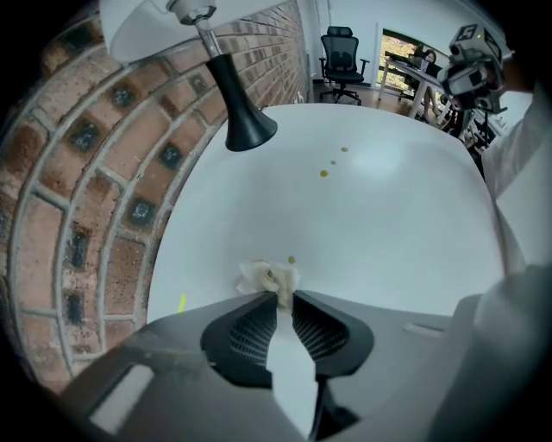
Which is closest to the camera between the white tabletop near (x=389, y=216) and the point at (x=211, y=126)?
The white tabletop near (x=389, y=216).
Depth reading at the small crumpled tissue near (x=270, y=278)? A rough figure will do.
Around 11 cm.
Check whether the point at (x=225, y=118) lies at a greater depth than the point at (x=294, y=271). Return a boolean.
True
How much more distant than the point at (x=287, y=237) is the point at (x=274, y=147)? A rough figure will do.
Around 5 cm.
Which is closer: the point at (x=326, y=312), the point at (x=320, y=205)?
The point at (x=326, y=312).
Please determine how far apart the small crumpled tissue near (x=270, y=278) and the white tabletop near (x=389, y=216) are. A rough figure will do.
Around 14 cm.
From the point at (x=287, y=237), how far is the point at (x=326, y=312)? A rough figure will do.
Around 8 cm.
